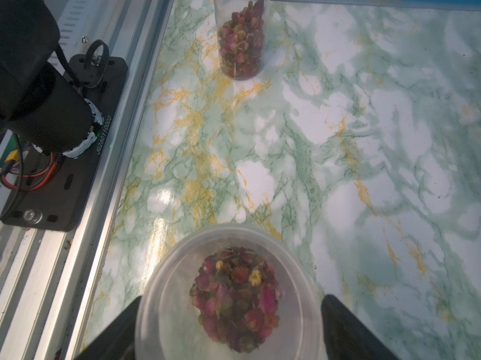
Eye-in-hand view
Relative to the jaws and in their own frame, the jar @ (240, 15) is 0.8 centimeters to the right, 13.5 centimeters up and 19.1 centimeters forward.
